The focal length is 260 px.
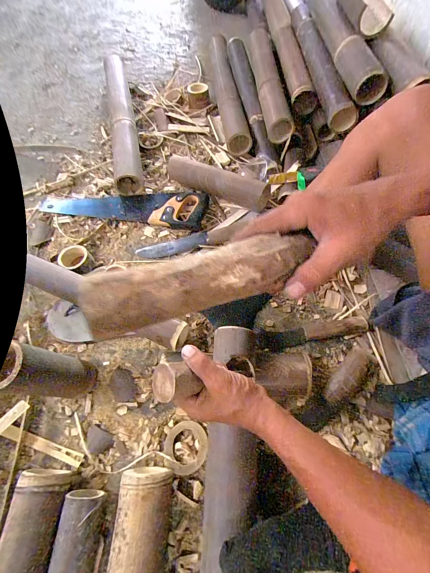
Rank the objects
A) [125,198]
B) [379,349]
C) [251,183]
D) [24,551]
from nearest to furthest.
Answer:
[24,551] → [379,349] → [251,183] → [125,198]

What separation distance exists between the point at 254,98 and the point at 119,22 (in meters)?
0.807

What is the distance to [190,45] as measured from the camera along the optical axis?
3.572 ft

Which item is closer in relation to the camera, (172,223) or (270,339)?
(270,339)

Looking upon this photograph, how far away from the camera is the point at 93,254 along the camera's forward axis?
2.137 ft

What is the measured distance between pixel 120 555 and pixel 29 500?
154 mm

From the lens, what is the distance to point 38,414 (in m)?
0.494

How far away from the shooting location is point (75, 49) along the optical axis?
1013 millimetres

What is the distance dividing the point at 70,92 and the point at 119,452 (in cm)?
113.8

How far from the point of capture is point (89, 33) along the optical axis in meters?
1.052

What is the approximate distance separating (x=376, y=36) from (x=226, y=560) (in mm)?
1041

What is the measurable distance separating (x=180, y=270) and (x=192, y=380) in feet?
0.552

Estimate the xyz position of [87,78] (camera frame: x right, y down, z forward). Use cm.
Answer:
(-46.7, -76.5, 95.8)

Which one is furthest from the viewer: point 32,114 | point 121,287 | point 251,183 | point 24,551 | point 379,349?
point 32,114

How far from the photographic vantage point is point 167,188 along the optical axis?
73.9 cm

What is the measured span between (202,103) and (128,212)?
0.472 metres

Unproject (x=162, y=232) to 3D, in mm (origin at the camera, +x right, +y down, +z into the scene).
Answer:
(-134, -139, 671)

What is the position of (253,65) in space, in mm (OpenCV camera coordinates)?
(123, -699, 824)

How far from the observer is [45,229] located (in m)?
0.677

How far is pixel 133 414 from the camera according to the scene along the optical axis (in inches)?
19.45

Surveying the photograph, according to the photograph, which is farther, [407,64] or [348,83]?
[407,64]

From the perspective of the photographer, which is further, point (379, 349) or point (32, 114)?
point (32, 114)

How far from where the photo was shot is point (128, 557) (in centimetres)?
35.8
